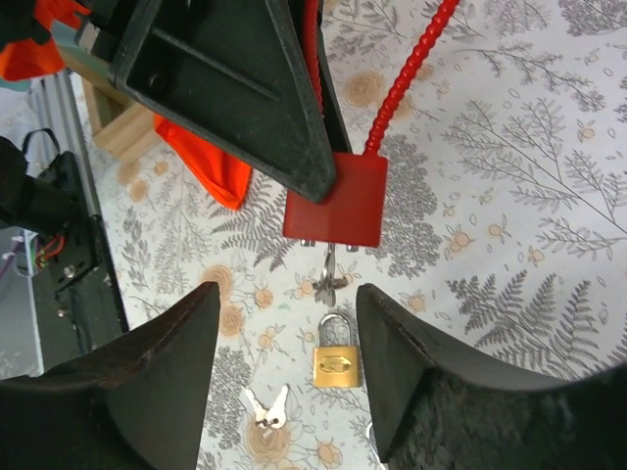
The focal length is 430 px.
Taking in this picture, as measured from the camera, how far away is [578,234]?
0.995 ft

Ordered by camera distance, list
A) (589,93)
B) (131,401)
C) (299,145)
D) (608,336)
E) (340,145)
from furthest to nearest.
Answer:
(589,93), (608,336), (340,145), (299,145), (131,401)

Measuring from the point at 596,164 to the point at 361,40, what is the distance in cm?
24.4

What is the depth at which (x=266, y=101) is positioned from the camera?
0.467ft

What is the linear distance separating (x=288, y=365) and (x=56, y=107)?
0.559 m

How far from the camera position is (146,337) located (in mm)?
92

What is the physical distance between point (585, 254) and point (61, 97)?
70.7 cm

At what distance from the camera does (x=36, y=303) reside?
0.503 metres

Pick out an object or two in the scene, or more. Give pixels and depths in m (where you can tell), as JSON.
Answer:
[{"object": "key", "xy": [328, 276]}, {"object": "lock", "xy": [336, 200], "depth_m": 0.141}]

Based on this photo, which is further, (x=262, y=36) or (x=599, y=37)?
(x=599, y=37)

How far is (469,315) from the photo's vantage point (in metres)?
0.314

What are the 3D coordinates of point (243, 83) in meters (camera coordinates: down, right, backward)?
(-0.051, -0.024, -0.142)

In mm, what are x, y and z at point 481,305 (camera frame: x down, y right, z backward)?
(52, 121, -313)

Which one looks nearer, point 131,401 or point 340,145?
point 131,401

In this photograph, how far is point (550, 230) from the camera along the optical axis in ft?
1.021

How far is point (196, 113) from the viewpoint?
15.1cm

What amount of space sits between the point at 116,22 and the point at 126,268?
37.1 cm

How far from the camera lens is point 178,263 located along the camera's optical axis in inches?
17.24
